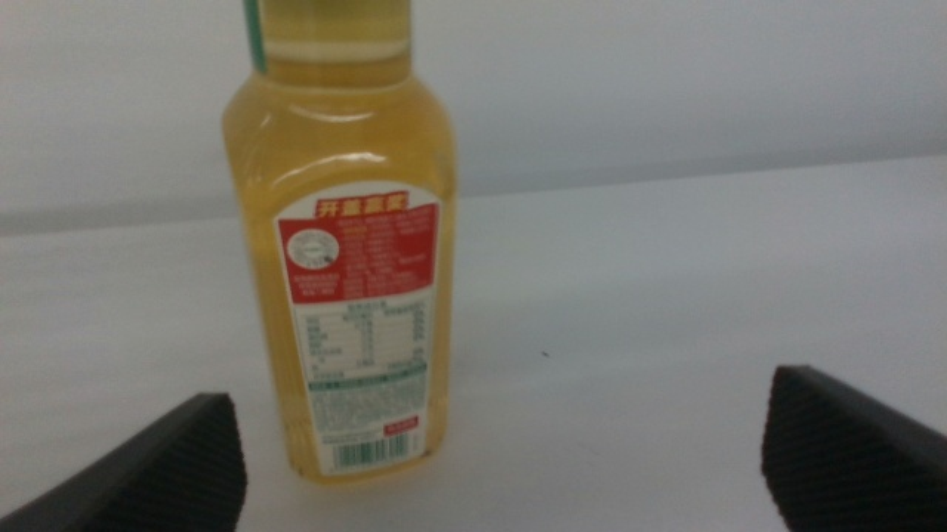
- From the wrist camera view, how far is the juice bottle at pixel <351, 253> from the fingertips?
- Approximately 80 millimeters
